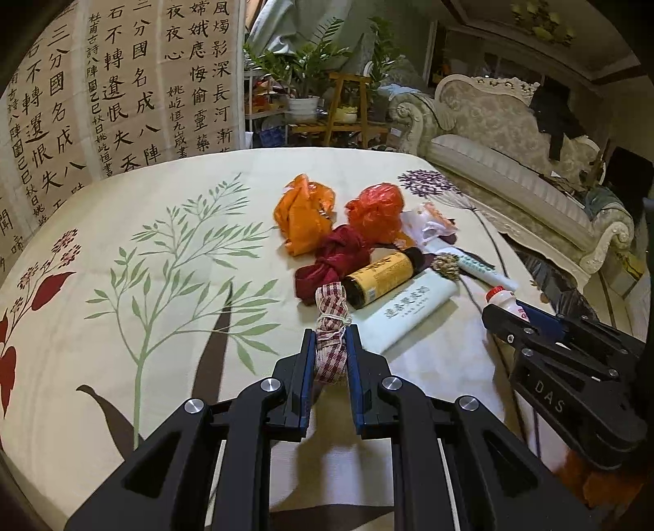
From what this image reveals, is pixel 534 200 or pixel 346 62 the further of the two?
pixel 346 62

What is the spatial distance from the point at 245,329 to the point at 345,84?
4.157ft

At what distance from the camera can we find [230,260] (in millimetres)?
197

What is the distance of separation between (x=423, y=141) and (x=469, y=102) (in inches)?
30.46

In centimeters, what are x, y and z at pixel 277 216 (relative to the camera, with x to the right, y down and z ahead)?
(-4.3, -4.8, 20.1)

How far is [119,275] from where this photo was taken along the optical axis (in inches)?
6.75

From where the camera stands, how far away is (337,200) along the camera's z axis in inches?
10.96

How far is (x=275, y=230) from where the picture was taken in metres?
0.230

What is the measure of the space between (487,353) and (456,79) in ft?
7.812

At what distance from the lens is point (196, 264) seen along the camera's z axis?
0.626 feet

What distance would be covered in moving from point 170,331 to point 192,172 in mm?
287

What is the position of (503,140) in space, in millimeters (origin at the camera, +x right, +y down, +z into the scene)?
(1360, -1054, 1409)

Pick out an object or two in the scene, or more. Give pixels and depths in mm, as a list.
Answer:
- orange bag (303, 213): 188 mm
- brown bottle (380, 278): 167 mm
- red bag (374, 208): 202 mm
- white packet (409, 315): 160 mm
- floral tablecloth (123, 347): 127 mm

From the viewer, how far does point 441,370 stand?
0.468 feet

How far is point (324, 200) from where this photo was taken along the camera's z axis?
240 mm

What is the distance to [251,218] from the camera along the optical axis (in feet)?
0.796

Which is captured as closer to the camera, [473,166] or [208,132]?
[208,132]

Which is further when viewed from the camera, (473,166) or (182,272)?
(473,166)
